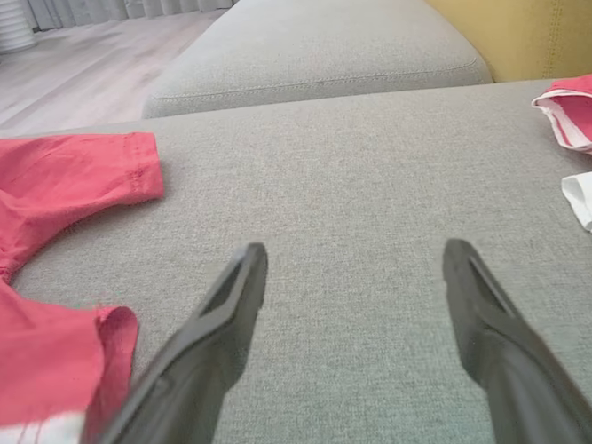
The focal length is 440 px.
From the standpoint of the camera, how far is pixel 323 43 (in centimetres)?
71.3

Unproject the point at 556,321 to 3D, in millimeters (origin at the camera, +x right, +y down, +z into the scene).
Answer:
(116, 44, 183)

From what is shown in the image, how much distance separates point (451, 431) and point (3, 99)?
253.9 cm

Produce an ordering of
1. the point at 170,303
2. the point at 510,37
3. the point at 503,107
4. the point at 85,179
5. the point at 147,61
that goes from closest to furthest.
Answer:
the point at 170,303, the point at 85,179, the point at 503,107, the point at 510,37, the point at 147,61

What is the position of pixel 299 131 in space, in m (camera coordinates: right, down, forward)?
(0.004, -0.075, 0.368)

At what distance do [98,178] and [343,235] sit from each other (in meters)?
0.169

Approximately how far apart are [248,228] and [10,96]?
2.426m

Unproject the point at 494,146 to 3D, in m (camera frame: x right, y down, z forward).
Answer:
(0.146, -0.056, 0.306)

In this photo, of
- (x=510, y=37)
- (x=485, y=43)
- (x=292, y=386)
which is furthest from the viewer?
(x=485, y=43)

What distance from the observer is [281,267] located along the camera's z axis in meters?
0.234

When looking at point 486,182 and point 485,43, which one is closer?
point 486,182

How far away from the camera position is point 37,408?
0.568 feet

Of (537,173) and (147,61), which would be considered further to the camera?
(147,61)

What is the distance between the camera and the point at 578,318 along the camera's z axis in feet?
0.597

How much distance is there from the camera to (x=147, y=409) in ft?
0.216

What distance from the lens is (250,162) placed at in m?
0.331

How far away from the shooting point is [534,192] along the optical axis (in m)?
0.253

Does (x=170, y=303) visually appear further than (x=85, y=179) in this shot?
No

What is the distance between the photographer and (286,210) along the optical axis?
0.897 ft

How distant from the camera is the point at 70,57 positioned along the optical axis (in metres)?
2.800

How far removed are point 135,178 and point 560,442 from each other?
28.7cm

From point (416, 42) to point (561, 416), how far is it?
722 mm

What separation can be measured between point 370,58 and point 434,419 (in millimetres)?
599
